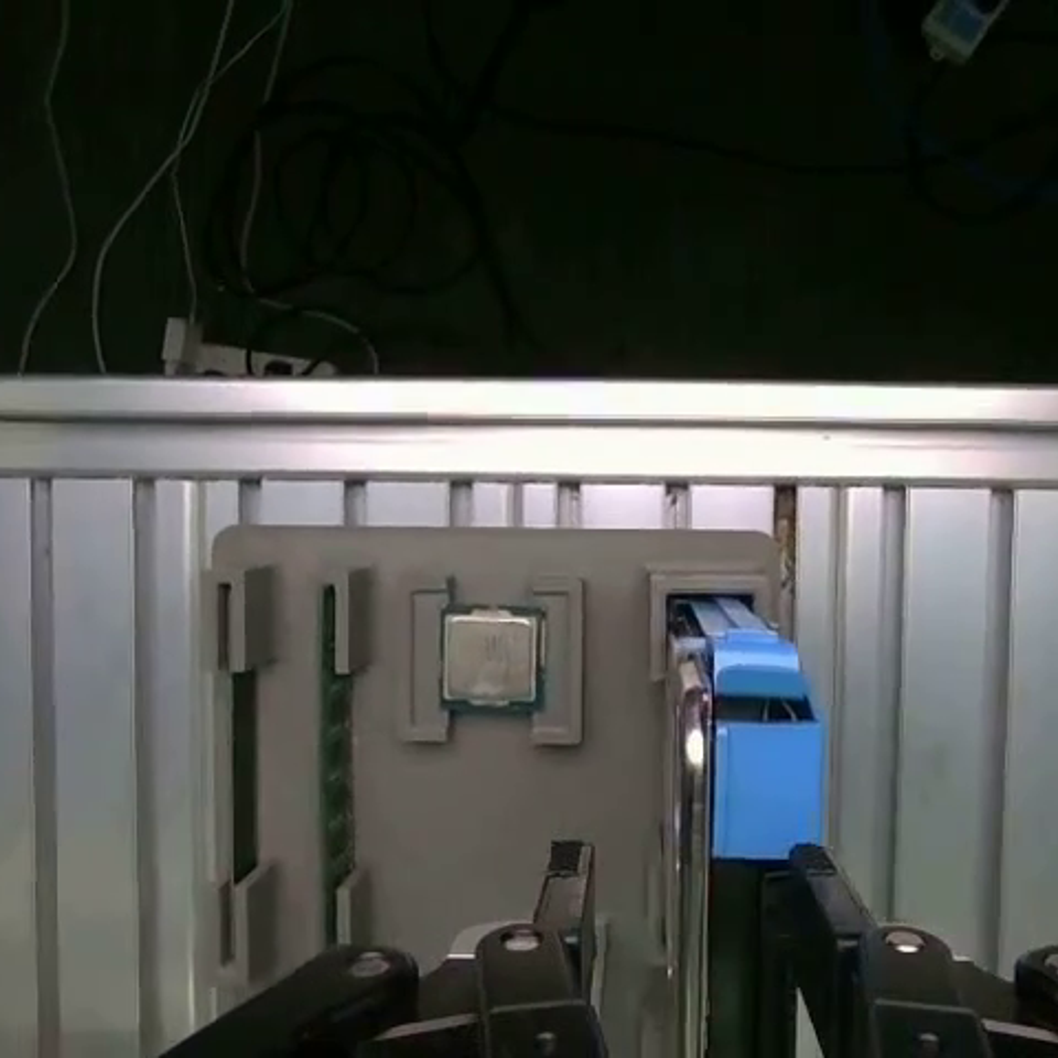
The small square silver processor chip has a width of 3.3 cm.
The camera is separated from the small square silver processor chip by 30.4 cm.
